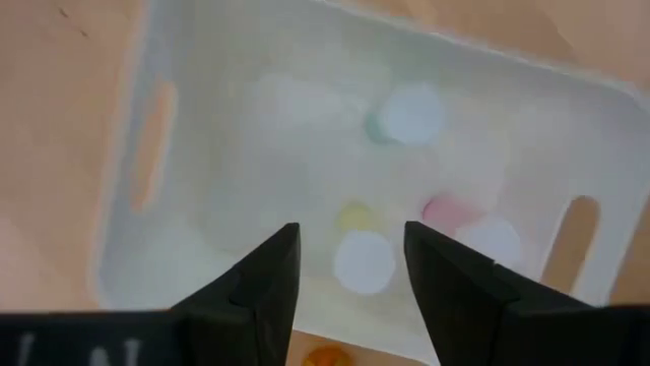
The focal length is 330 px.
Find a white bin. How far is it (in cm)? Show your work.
Location: (285, 69)
Edges: (125, 139), (634, 227)
Size in the image = √((634 - 125)² + (227 - 139)²) = 517 px
Actual size ≈ 31.8 cm
Depth = focal length · actual size / size in the image = 330 · 31.8 / 517 = 20.3 cm
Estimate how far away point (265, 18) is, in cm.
18.7
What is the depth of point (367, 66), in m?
0.190
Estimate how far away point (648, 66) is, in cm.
19.1
